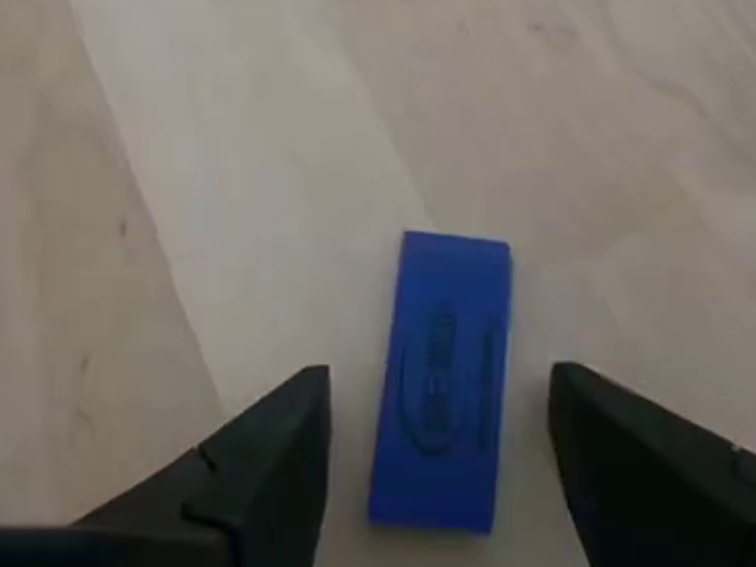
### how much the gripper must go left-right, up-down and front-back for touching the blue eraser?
0.1 cm right, then 0.4 cm up, then 0.3 cm back

